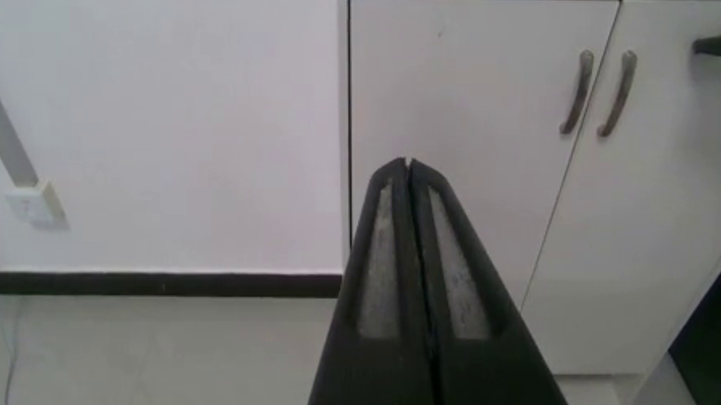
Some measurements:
Question: depth from camera for the point at x=499, y=116
Answer: approx. 553mm

Question: The point at x=660, y=83 or the point at x=171, y=239, which one's closer?
Answer: the point at x=660, y=83

Question: The point at x=189, y=217 to the point at x=660, y=83, how far?
Answer: approx. 824mm

